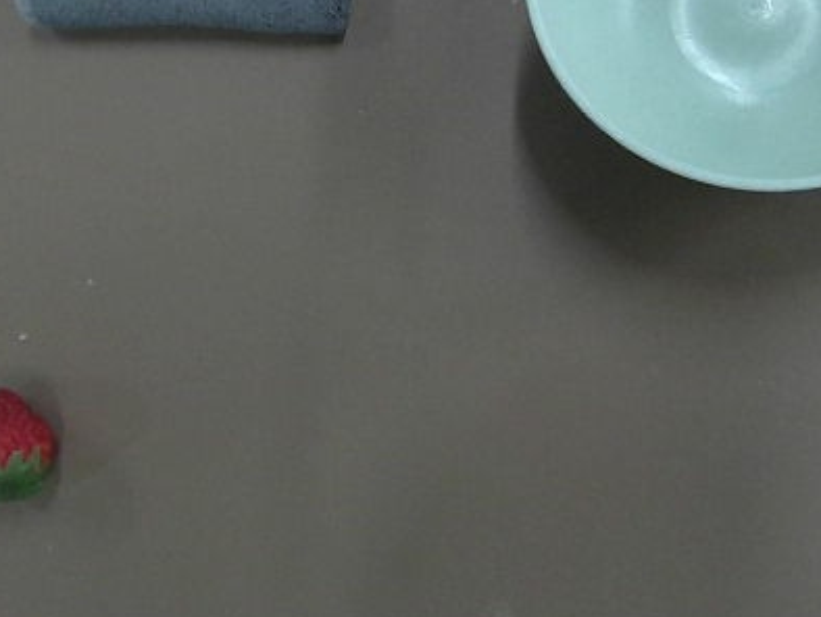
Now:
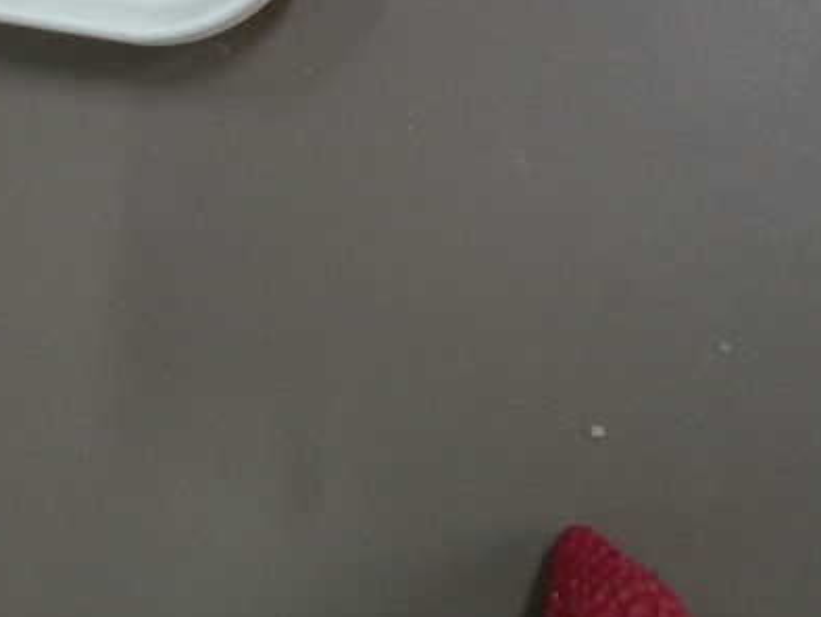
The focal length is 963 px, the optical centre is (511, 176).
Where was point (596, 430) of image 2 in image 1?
[22, 336]
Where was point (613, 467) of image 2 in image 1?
[30, 356]
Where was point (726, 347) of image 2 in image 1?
[89, 281]
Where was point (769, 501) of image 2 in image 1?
[111, 367]
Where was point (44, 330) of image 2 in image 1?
out of view
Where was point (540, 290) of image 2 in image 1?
out of view
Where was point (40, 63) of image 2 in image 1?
out of view
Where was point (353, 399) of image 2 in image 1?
out of view
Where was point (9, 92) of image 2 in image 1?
out of view
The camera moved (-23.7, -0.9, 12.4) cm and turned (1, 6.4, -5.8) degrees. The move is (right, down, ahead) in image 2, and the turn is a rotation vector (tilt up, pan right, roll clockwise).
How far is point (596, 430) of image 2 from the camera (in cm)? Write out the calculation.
Match in image 1: (22, 336)
Lens distortion: small
Without the rotation = (22, 336) rotated by (-1, -6.4, 5.8) degrees = (-140, 305)
Shift in x = -140 - 596 = -736 px
Pixels from centre = -140 - 511 = -651 px
Depth = (focal length * move right - pixels from centre * move ahead) / shift = (963 * (-23.7) - (-651) * 12.4) / (-736) = (-22823.1 - (-8072.4)) / (-736) = -14750.7 / (-736) = 20.0 cm
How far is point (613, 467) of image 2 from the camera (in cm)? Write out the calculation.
Match in image 1: (30, 356)
Lens distortion: small
Without the rotation = (30, 356) rotated by (-1, -6.4, 5.8) degrees = (-133, 327)
Shift in x = -133 - 613 = -746 px
Pixels from centre = -133 - 511 = -644 px
Depth = (focal length * move right - pixels from centre * move ahead) / shift = (963 * (-23.7) - (-644) * 12.4) / (-746) = (-22823.1 - (-7985.6)) / (-746) = -14837.5 / (-746) = 19.9 cm
